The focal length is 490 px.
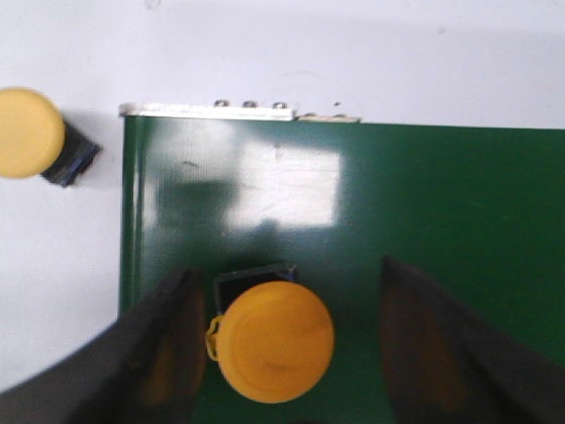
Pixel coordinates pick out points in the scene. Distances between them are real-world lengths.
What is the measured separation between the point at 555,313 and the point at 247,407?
0.535ft

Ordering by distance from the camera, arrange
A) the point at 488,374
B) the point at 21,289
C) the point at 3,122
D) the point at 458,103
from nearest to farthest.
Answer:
1. the point at 488,374
2. the point at 3,122
3. the point at 21,289
4. the point at 458,103

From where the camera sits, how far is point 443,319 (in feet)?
0.302

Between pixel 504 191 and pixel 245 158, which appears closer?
pixel 245 158

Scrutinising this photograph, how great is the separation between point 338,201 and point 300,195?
19 millimetres

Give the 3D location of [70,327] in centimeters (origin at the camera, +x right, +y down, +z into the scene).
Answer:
(-12.0, 6.5, 29.0)

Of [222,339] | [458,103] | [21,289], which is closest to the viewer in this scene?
[222,339]

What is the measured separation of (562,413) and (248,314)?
11.9cm

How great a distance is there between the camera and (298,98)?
0.993ft

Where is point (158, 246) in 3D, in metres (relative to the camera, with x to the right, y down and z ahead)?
(-0.056, 0.015, 0.228)

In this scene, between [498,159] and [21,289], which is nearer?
[498,159]

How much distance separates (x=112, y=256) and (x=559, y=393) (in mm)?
260

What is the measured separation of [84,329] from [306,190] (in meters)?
0.156

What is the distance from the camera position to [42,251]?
0.938 feet

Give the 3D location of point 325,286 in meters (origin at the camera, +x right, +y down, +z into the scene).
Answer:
(0.021, 0.036, 0.241)

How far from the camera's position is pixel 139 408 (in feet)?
0.266

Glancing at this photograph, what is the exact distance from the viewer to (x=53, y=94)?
28.3 cm

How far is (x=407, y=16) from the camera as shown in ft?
1.022

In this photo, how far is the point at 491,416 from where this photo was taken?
0.237ft

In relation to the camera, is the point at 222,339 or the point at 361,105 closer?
the point at 222,339

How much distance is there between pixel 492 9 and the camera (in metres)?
0.320

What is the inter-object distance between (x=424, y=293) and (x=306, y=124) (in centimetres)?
14.5

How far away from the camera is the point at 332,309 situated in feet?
0.793
